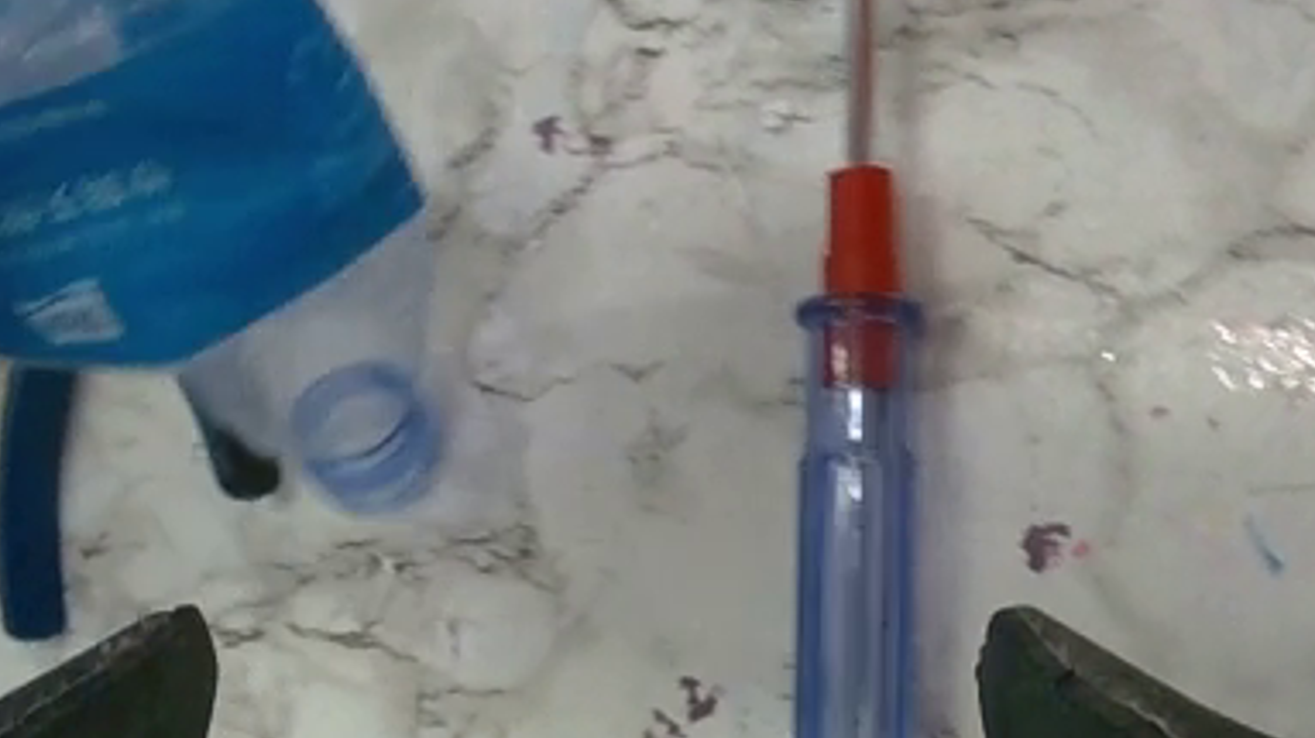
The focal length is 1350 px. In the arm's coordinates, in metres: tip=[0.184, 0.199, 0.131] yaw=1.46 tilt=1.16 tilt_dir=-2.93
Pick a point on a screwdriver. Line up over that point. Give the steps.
Screwdriver: pixel (863, 320)
Going straight down, the gripper lands at: (997, 665)
Error right in the picture ≈ -0.014 m
Error up in the picture ≈ 0.062 m
Picture right, in the arm's axes = (cos(yaw), sin(yaw)) = (cos(1.46), sin(1.46)) = (0.111, 0.994)
Picture up, in the arm's axes = (-sin(yaw), cos(yaw)) = (-0.994, 0.111)
Move = error right × picture right + error up × picture up = -0.014 × (0.111, 0.994) + 0.062 × (-0.994, 0.111) = (-0.063, -0.007) m
New position = tip + move = (0.184, 0.199) + (-0.063, -0.007) = (0.121, 0.192) m
Distance to move = √((-0.063)² + (-0.007)²) = 0.063 m
Already lined up (within 0.02 m)? 0.063 ≥ 0.02, so no
